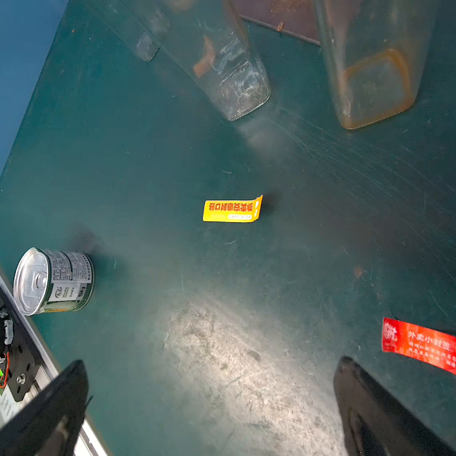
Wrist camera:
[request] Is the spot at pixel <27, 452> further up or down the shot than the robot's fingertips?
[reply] down
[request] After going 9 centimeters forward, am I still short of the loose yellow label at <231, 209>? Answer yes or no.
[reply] yes
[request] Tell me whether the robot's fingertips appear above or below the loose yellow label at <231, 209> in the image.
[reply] below
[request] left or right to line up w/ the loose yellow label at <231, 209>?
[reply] right
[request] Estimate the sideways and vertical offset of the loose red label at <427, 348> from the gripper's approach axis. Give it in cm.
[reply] 14.8 centimeters right, 6.1 centimeters down
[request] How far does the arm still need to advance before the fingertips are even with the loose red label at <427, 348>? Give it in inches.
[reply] about 2.6 inches
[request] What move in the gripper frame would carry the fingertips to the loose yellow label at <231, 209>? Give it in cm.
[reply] 2.6 centimeters right, 2.0 centimeters down, 19.0 centimeters forward
